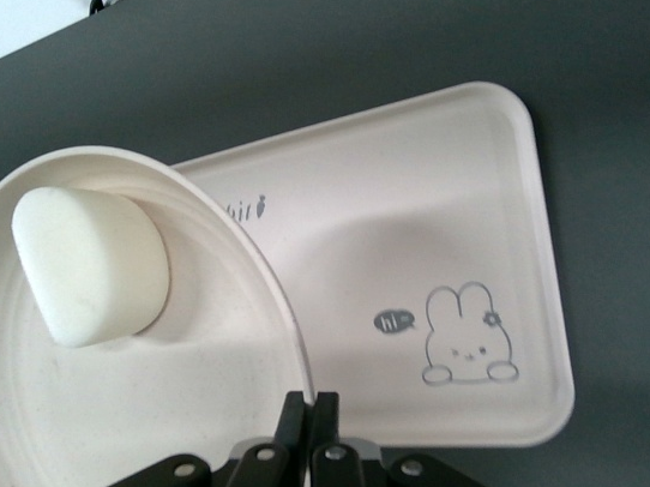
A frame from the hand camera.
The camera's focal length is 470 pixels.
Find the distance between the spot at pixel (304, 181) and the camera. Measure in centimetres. approximately 33.4 centimetres
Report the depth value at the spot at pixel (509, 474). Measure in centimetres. approximately 27.8 centimetres
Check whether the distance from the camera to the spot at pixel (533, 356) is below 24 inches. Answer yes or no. yes
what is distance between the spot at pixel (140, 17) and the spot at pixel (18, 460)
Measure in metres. approximately 0.348 metres
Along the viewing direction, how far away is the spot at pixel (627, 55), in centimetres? approximately 26.1 centimetres
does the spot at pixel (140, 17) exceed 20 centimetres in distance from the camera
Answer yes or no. yes
